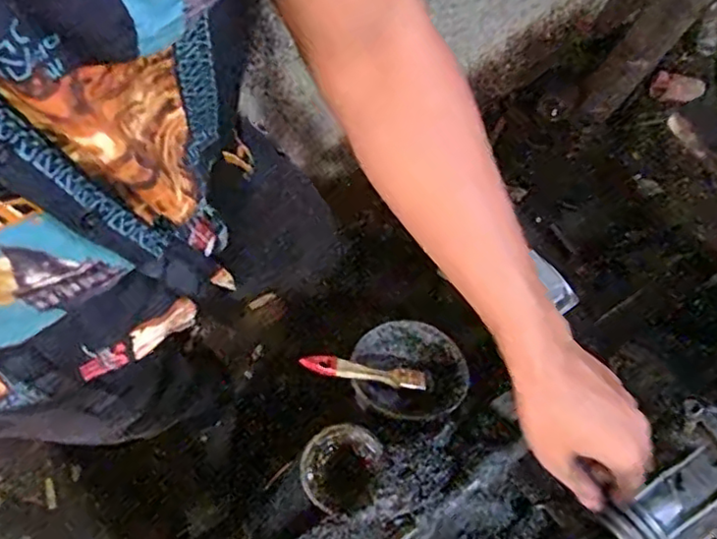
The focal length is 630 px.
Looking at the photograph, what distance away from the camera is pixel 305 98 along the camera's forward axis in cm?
113.6

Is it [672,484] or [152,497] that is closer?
[672,484]

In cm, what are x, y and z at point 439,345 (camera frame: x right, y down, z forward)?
(9.1, 8.6, 71.1)

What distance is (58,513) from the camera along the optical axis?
0.62m

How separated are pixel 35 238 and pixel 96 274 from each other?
0.06 meters

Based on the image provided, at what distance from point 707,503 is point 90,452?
58.3 centimetres

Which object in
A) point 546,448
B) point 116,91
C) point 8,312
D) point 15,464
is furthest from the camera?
point 15,464

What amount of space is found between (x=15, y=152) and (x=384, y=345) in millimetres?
493

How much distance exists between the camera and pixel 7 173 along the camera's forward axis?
0.28 m

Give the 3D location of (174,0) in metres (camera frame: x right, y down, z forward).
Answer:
(-0.077, -0.112, 0.263)

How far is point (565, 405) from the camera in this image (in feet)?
1.36

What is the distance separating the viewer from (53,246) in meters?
0.34

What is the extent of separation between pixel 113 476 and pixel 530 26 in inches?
47.23

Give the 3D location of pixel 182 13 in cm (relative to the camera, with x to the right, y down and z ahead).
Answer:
(-7.7, -11.2, 27.5)

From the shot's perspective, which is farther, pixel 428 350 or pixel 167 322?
pixel 428 350

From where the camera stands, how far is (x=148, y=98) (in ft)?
1.10

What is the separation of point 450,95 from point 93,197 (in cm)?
20.7

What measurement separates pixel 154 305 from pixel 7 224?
0.18 metres

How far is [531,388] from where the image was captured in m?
0.41

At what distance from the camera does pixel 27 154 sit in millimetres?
284

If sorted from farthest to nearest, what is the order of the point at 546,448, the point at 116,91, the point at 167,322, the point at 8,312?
1. the point at 167,322
2. the point at 546,448
3. the point at 8,312
4. the point at 116,91

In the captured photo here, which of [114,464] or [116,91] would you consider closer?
[116,91]

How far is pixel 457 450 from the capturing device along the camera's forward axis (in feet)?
1.99
